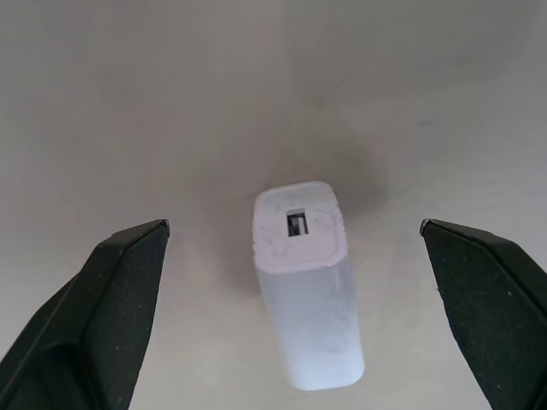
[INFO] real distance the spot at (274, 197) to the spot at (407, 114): 4 cm
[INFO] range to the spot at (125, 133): 10 cm
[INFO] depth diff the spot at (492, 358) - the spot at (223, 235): -4 cm
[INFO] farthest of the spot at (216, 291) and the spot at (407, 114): the spot at (216, 291)
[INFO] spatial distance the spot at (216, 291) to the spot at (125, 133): 6 cm
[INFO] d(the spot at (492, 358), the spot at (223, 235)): 7 cm
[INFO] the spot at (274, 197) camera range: 11 cm
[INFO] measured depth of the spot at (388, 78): 10 cm
